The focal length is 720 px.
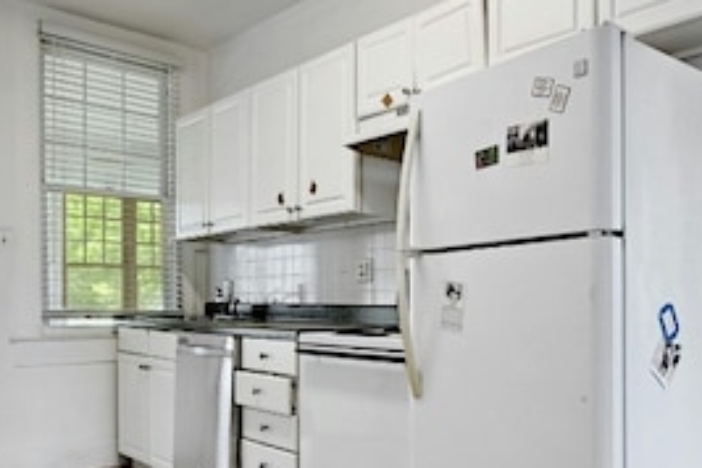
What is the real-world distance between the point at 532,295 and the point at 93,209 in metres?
3.54

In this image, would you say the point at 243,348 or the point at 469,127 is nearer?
the point at 469,127

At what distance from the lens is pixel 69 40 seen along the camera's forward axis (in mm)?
4657

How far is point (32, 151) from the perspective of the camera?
4.45 m

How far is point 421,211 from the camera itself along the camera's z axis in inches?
84.2

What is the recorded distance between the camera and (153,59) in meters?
4.95

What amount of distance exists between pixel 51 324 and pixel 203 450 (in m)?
1.54

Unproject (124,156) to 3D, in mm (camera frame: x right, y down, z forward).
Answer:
(-1368, -450, 4810)

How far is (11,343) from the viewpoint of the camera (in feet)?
13.9

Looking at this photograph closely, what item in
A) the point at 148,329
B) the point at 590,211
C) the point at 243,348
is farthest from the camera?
the point at 148,329

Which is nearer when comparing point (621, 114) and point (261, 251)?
point (621, 114)

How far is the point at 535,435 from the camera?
67.1 inches

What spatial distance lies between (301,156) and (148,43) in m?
1.82

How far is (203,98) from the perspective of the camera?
5145mm

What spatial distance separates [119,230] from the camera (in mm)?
4742

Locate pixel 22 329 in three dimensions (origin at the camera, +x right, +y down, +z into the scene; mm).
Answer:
(-1811, 570, 4289)

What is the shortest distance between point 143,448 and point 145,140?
1969 mm

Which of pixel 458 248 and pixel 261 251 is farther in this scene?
pixel 261 251

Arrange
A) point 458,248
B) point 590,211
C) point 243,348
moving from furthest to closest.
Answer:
point 243,348
point 458,248
point 590,211

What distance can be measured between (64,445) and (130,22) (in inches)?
101

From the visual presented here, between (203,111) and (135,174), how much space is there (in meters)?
0.68

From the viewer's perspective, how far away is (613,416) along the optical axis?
155 cm

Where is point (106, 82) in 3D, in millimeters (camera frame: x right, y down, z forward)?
(-1455, -892, 4806)
